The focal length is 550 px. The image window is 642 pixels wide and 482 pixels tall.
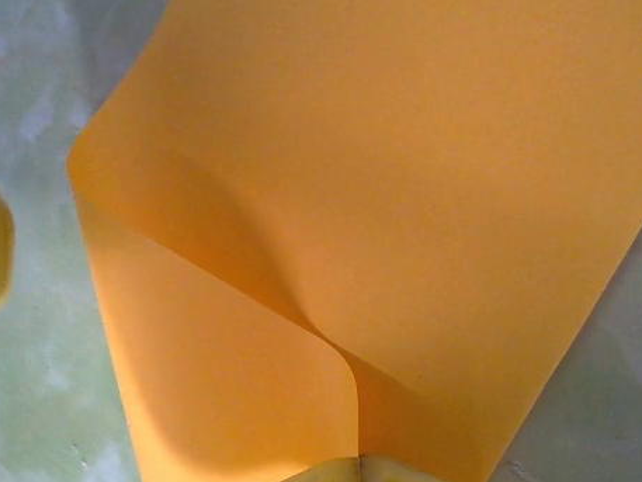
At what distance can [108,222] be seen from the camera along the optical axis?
0.403 feet

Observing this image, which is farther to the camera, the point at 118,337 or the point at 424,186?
the point at 118,337

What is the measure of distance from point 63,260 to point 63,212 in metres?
0.011

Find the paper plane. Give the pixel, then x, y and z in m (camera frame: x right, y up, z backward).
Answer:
[457,145], at (0.022, 0.015, -0.087)

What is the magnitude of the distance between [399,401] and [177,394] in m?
0.049

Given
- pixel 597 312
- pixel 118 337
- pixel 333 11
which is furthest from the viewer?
pixel 118 337

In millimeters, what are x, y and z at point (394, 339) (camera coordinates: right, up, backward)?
(12, -16, -90)

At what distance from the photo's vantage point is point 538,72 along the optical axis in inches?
3.22

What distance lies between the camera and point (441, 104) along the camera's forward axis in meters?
0.088

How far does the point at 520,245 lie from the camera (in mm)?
82

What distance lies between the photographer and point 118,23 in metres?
0.124

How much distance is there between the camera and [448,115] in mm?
88

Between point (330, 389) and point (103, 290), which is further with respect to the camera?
point (103, 290)

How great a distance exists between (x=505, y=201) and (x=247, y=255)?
0.048 meters

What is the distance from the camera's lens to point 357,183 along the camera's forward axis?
9.4cm

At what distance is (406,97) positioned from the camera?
0.298ft

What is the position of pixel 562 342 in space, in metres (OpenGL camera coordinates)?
(0.036, -0.015, -0.080)

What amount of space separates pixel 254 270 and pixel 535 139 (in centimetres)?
5.4
